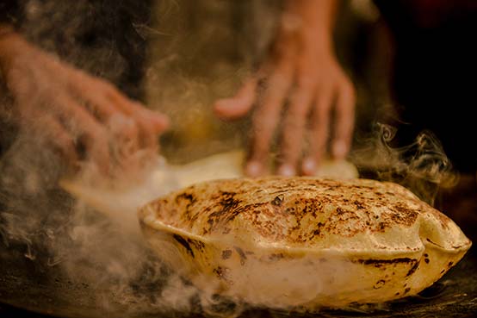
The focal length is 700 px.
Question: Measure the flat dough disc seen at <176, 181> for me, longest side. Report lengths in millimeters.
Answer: 243 mm

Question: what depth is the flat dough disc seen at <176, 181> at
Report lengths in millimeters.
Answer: 615 mm

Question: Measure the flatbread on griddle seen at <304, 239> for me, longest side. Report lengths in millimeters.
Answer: 217 mm

